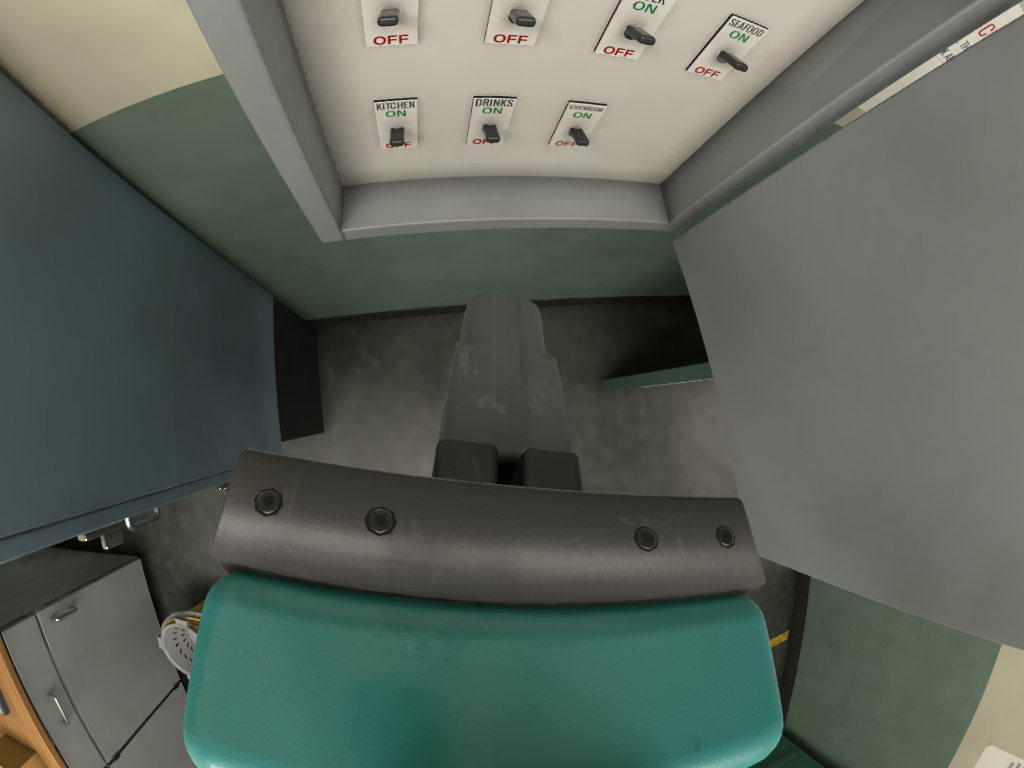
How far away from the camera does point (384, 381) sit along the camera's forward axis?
1.45 m

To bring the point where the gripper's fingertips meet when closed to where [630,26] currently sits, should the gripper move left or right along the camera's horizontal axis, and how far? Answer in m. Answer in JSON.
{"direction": "right", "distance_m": 0.095}

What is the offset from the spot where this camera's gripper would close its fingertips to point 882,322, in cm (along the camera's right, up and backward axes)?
(32.7, 4.1, -14.4)

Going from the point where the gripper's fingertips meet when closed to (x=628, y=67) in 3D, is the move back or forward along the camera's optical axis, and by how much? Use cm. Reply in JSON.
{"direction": "forward", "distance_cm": 16.4}

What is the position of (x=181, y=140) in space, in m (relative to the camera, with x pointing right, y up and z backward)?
(-0.382, 0.282, -0.339)

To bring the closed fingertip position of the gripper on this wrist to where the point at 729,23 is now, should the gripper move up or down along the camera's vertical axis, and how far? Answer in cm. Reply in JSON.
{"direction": "up", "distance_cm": 27.0}

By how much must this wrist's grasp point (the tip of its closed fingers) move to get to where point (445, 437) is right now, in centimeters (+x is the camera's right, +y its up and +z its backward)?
(-0.7, -2.2, 5.0)

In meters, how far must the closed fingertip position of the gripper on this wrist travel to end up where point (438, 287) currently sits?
1.09

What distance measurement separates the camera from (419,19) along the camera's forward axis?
0.23 meters

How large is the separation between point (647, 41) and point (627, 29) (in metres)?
0.03

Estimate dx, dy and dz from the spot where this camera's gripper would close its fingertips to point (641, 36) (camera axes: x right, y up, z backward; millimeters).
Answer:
(98, 235, -97)

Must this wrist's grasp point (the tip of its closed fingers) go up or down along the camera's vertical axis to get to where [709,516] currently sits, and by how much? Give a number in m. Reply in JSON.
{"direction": "down", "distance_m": 0.037}

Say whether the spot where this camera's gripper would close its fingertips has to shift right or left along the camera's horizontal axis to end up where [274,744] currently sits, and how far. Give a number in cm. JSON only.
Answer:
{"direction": "left", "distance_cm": 2.3}

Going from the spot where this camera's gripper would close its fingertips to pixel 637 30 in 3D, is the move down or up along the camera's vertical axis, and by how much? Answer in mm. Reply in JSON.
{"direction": "up", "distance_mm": 246}

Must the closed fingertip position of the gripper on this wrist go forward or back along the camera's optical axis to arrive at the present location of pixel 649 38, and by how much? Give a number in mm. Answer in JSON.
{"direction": "forward", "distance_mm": 98}

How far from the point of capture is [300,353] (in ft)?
3.91

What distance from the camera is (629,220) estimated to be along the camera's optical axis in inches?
20.41

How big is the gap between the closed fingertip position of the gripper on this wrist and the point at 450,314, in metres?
1.41
